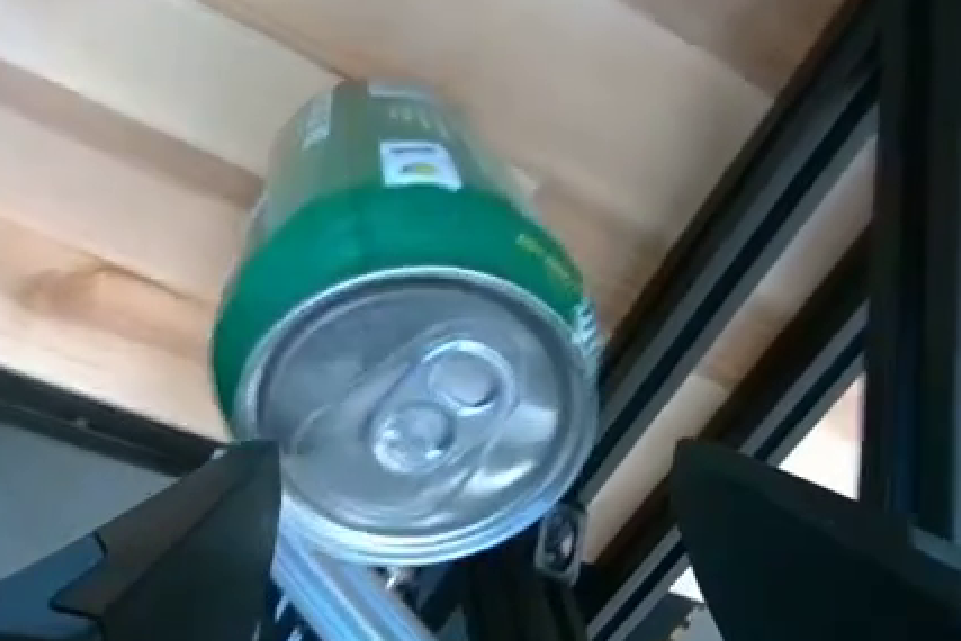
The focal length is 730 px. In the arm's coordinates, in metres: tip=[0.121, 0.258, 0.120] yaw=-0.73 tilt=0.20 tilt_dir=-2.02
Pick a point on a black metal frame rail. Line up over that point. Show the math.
Black metal frame rail: at (944, 275)
Going straight down, the gripper lands at: (481, 437)
Offset right in the picture ≈ 0.096 m
Offset up in the picture ≈ 0.010 m
Picture right, in the arm's axes = (cos(yaw), sin(yaw)) = (cos(-0.73), sin(-0.73)) = (0.745, -0.667)
Picture up, in the arm's axes = (-sin(yaw), cos(yaw)) = (0.667, 0.745)
Move = offset right * picture right + offset up * picture up = 0.096 * (0.745, -0.667) + 0.010 * (0.667, 0.745) = (0.078, -0.057) m
Target = tip + move = (0.121, 0.258) + (0.078, -0.057) = (0.199, 0.201) m
Length of the move = sqrt(0.078^2 + (-0.057)^2) = 0.097 m
Lined up to begin with (within 0.02 m)? 0.097 >= 0.02, so no
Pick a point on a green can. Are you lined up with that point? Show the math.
Green can: at (403, 396)
Going straight down, the gripper lands at: (481, 437)
Offset right in the picture ≈ -0.013 m
Offset up in the picture ≈ 0.007 m
Picture right, in the arm's axes = (cos(yaw), sin(yaw)) = (cos(-0.73), sin(-0.73)) = (0.745, -0.667)
Picture up, in the arm's axes = (-sin(yaw), cos(yaw)) = (0.667, 0.745)
Move = offset right * picture right + offset up * picture up = -0.013 * (0.745, -0.667) + 0.007 * (0.667, 0.745) = (-0.005, 0.014) m
Target = tip + move = (0.121, 0.258) + (-0.005, 0.014) = (0.116, 0.272) m
Length of the move = sqrt((-0.005)^2 + 0.014^2) = 0.015 m
Lined up (within 0.02 m)? 0.015 < 0.02, so yes
